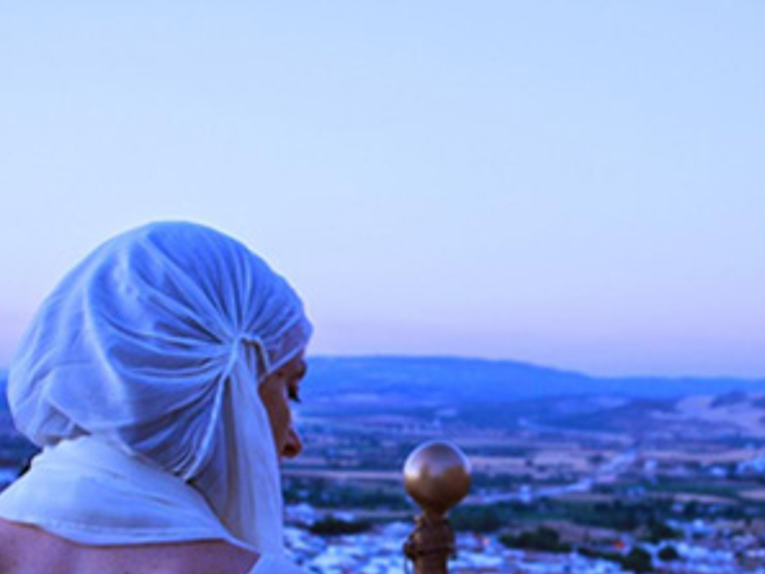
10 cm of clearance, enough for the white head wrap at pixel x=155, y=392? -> No.
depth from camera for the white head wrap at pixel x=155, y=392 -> 1401 mm.
